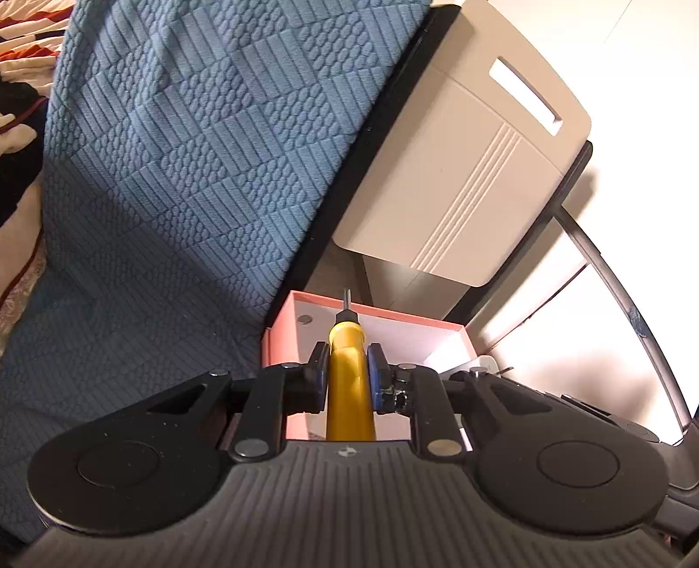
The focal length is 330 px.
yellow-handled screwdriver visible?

yes

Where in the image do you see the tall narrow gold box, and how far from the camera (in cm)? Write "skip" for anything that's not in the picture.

skip

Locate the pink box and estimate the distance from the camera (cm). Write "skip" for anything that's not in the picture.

(x=278, y=337), 41.2 centimeters

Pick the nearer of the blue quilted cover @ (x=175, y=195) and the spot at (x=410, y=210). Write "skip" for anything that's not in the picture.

the blue quilted cover @ (x=175, y=195)

